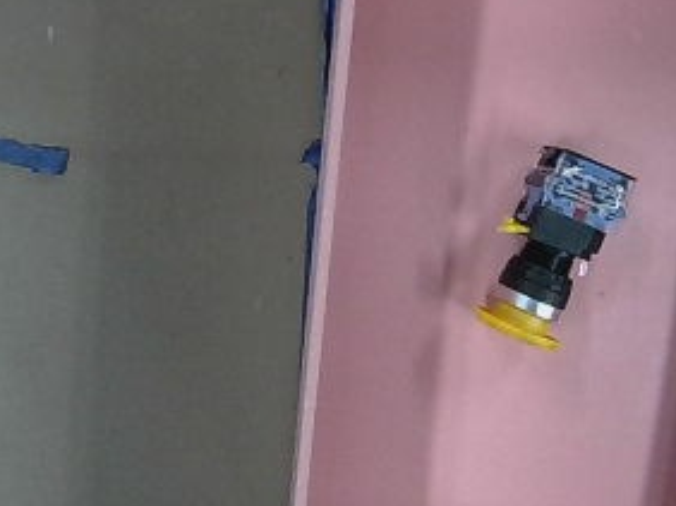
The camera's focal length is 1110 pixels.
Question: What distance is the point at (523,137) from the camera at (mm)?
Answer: The depth is 455 mm.

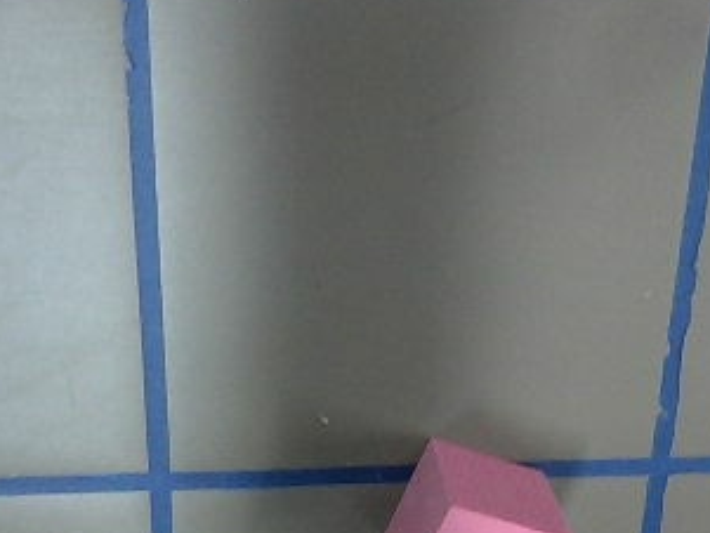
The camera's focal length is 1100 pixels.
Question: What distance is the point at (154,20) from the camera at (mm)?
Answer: The depth is 440 mm.

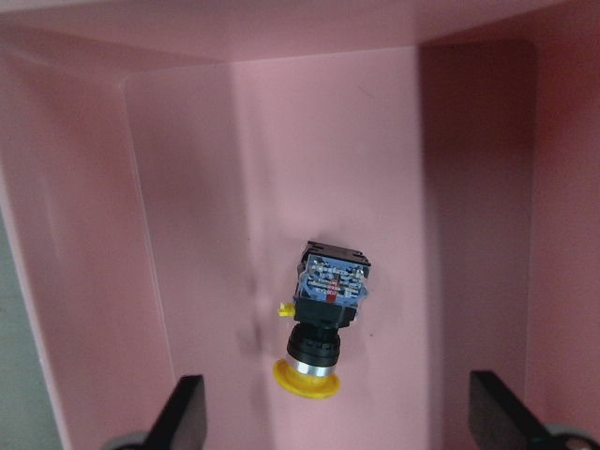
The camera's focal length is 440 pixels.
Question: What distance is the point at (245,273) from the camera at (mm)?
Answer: The depth is 247 mm.

